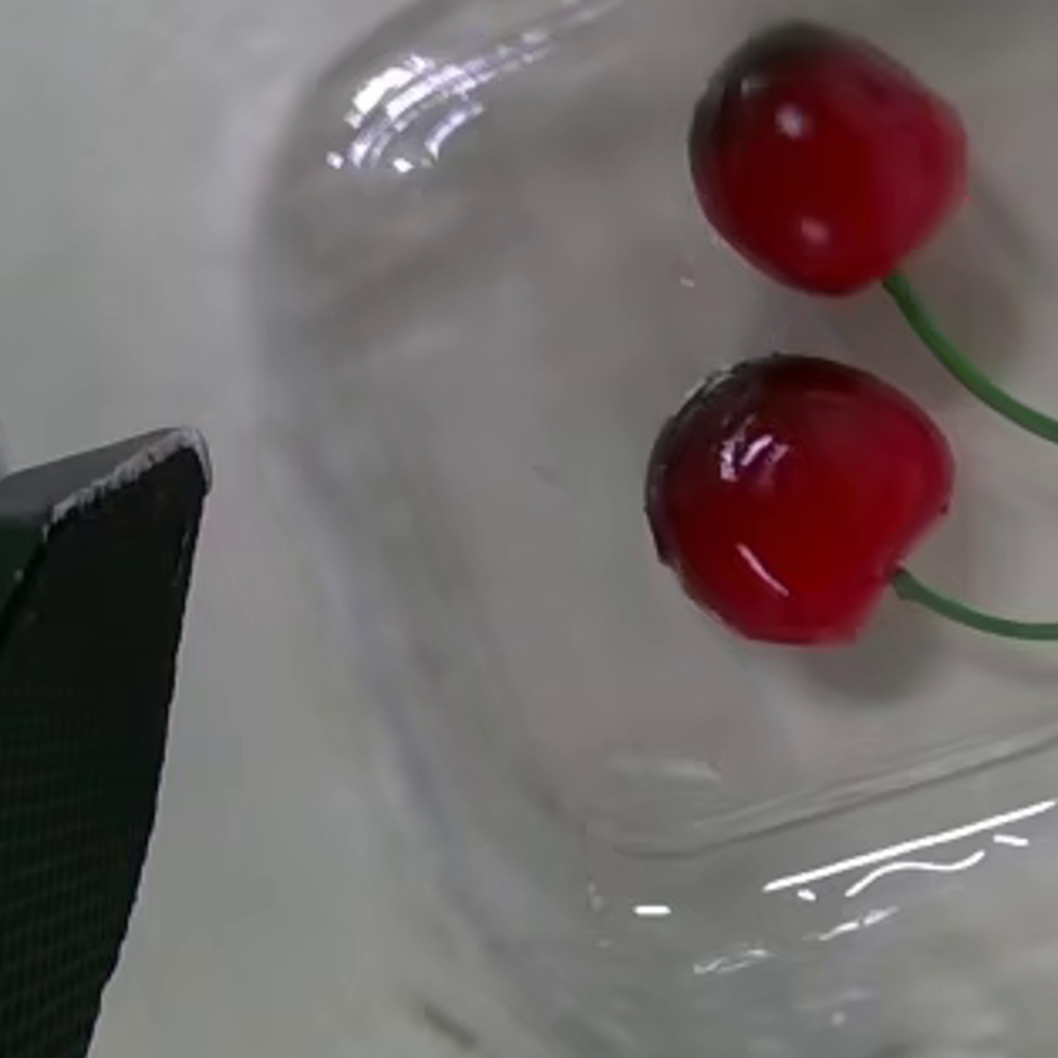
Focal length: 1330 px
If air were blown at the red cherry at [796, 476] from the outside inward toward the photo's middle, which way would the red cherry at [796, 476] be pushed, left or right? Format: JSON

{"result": "left"}

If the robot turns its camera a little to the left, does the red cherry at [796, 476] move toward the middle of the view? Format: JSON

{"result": "no"}

